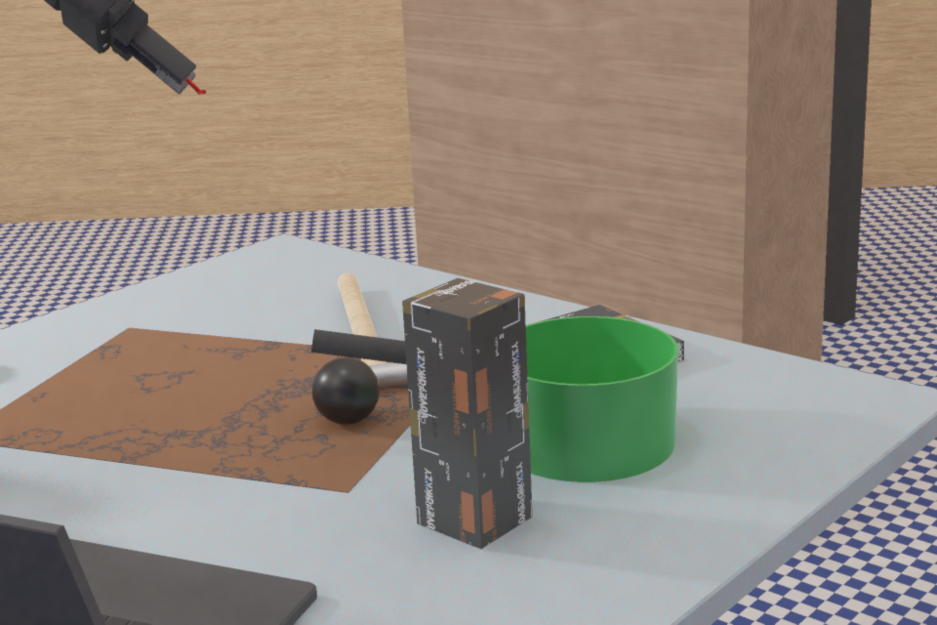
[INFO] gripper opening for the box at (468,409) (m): 0.10
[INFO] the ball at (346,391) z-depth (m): 1.36
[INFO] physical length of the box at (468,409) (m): 0.22
